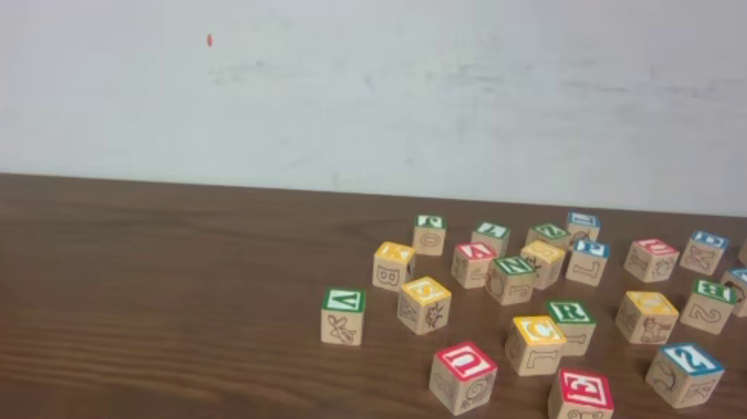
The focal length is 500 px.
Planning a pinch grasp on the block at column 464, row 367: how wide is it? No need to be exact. 4cm
